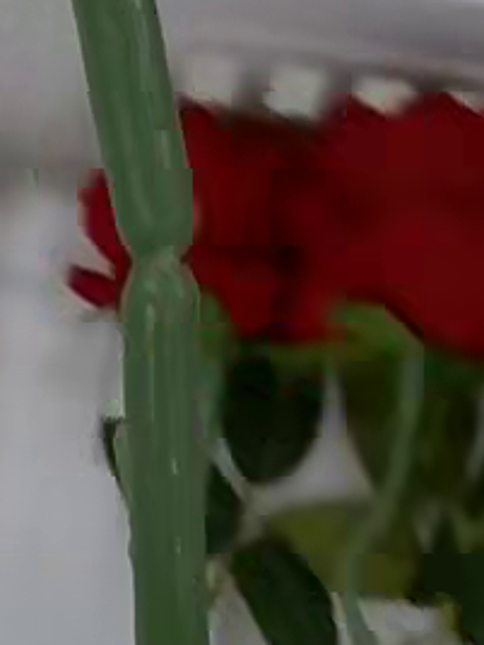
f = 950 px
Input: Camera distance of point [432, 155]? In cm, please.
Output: 26.3 cm
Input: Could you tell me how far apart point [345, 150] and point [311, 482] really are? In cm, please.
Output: 11.3 cm
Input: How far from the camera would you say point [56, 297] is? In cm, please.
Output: 32.4 cm
